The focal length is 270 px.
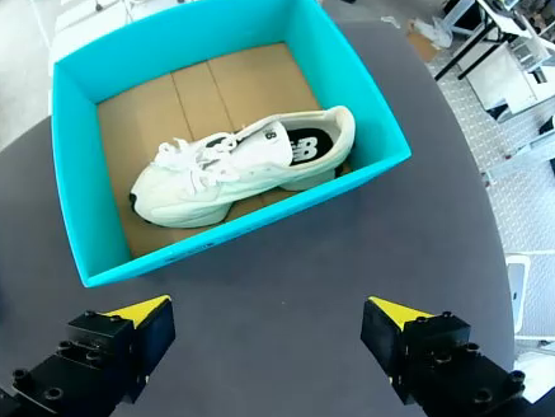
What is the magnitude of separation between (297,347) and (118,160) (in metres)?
0.39

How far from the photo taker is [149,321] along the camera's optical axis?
0.09 metres

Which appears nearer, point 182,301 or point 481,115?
point 182,301

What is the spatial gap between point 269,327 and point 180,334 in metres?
0.13

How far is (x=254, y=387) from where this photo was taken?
336mm

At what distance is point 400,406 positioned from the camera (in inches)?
14.13

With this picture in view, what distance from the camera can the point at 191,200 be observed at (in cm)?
29.2

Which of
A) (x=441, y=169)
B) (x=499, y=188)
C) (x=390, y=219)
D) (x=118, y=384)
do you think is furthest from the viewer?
(x=499, y=188)

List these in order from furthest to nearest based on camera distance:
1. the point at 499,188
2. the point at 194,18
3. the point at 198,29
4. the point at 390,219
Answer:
1. the point at 499,188
2. the point at 390,219
3. the point at 198,29
4. the point at 194,18

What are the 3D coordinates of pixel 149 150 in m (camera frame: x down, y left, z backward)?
(-0.086, 0.191, -0.361)

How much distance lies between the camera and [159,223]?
31.0 centimetres

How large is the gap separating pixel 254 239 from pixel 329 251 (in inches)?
4.34

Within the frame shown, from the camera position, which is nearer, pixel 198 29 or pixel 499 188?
pixel 198 29

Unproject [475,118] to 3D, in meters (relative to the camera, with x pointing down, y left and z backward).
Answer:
(-0.648, -1.463, -1.488)

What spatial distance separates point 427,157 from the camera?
1.435 ft

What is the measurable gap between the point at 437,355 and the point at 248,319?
322mm

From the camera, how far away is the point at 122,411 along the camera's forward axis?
29.3 centimetres

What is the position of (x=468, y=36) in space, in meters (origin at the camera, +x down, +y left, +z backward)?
(-1.623, -1.834, -1.654)

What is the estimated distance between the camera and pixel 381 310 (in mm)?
99

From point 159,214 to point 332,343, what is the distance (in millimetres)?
306

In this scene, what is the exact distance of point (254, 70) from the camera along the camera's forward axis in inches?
15.96

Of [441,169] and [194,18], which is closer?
[194,18]

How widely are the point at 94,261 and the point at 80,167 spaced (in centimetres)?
12.1
